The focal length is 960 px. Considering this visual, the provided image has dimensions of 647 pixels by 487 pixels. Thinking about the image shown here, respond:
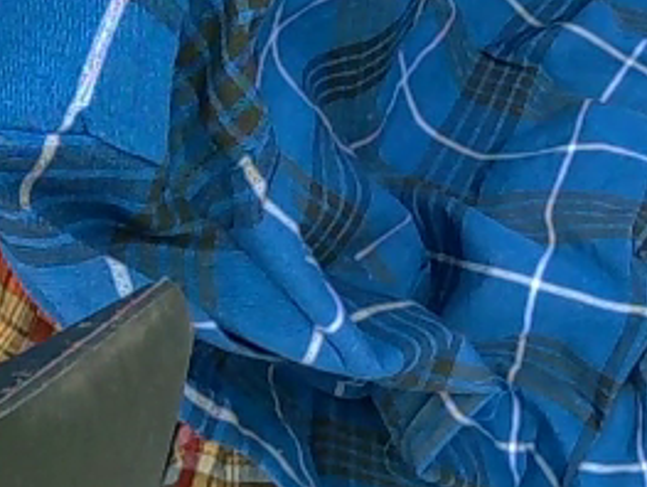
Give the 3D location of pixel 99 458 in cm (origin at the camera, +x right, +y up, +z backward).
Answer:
(-2.6, -2.5, -12.0)

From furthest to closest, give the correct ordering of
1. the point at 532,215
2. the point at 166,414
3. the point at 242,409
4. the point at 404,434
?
the point at 532,215 > the point at 404,434 > the point at 242,409 > the point at 166,414

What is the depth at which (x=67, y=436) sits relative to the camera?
112 mm

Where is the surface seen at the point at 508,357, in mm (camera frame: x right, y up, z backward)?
(88, -54, -453)

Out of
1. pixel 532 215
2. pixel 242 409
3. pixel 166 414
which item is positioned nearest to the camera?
pixel 166 414

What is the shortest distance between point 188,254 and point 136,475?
149 mm

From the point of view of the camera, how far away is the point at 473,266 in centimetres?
45.3

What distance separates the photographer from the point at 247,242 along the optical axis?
0.281 m

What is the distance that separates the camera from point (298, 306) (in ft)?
0.968

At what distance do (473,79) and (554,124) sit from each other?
0.060 metres

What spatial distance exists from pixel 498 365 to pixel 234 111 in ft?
0.807

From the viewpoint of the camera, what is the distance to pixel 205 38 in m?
0.252

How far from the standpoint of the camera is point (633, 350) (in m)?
0.423

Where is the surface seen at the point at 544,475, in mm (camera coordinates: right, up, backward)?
(107, -112, -456)

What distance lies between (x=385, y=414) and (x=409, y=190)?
126 millimetres

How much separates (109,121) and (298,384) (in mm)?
220

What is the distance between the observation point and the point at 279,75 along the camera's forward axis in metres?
0.372

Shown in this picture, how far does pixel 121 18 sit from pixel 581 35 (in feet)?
1.245

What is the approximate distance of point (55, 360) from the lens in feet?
0.381

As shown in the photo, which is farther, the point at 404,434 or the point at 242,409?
the point at 404,434

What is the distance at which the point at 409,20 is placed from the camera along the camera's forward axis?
1.447 ft
